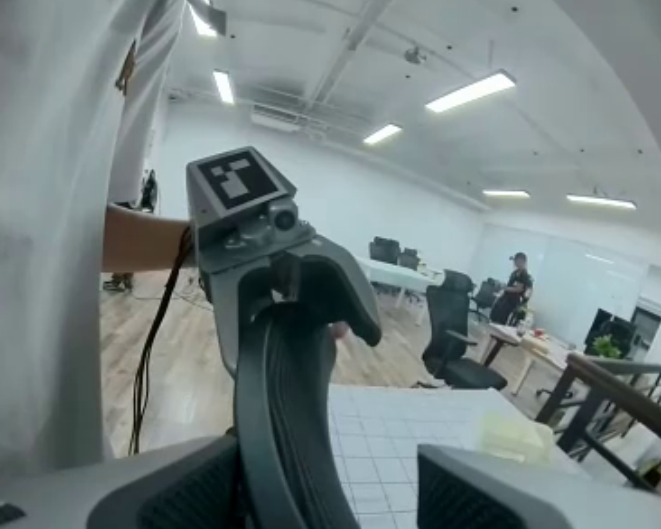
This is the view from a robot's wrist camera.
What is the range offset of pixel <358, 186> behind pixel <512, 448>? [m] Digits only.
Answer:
5.04
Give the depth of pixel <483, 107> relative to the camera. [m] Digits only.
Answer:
3.56
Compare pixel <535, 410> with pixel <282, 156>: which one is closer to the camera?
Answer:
pixel <535, 410>
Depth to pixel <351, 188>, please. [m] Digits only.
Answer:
5.52
